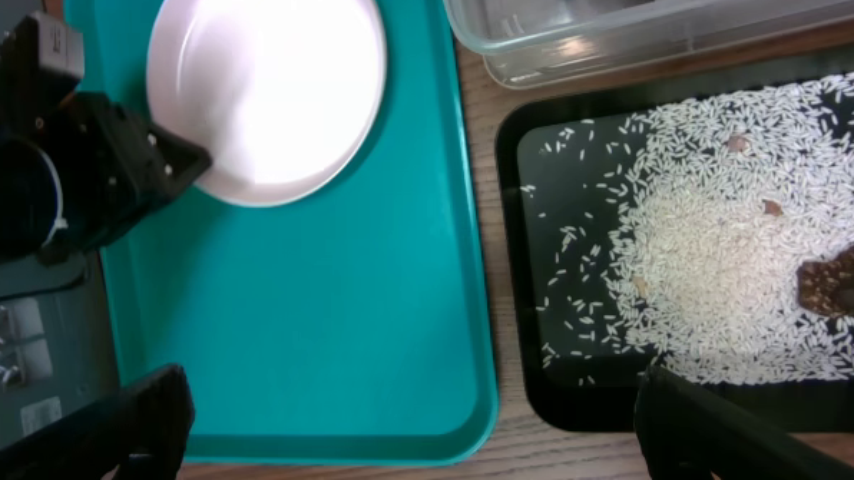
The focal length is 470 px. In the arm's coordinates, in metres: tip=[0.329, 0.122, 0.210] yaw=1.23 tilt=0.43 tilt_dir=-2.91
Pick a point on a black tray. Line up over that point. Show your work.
Black tray: pixel (808, 406)
Where the gripper would land: (492, 252)
Gap right in the picture ~ 0.179 m
Gap up in the picture ~ -0.079 m
Picture right, in the arm's axes = (cos(yaw), sin(yaw)) = (cos(1.23), sin(1.23)) = (0.334, 0.942)
Picture up, in the arm's axes = (-sin(yaw), cos(yaw)) = (-0.942, 0.334)
Move = gap right * picture right + gap up * picture up = 0.179 * (0.334, 0.942) + (-0.079) * (-0.942, 0.334) = (0.134, 0.142) m
New position = tip + move = (0.329, 0.122) + (0.134, 0.142) = (0.463, 0.264) m
Distance to move = sqrt(0.134**2 + 0.142**2) = 0.195 m
Lined up before the move (within 0.02 m)? 0.195 >= 0.02, so no
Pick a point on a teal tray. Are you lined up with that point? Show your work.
Teal tray: pixel (311, 303)
Where the gripper would land: (492, 252)
Gap right in the picture ~ -0.131 m
Gap up in the picture ~ -0.043 m
Picture right, in the arm's axes = (cos(yaw), sin(yaw)) = (cos(1.23), sin(1.23)) = (0.334, 0.942)
Picture up, in the arm's axes = (-sin(yaw), cos(yaw)) = (-0.942, 0.334)
Move = gap right * picture right + gap up * picture up = -0.131 * (0.334, 0.942) + (-0.043) * (-0.942, 0.334) = (-0.003, -0.138) m
New position = tip + move = (0.329, 0.122) + (-0.003, -0.138) = (0.326, -0.016) m
Distance to move = sqrt((-0.003)**2 + (-0.138)**2) = 0.138 m
Lined up (within 0.02 m)? 0.138 >= 0.02, so no
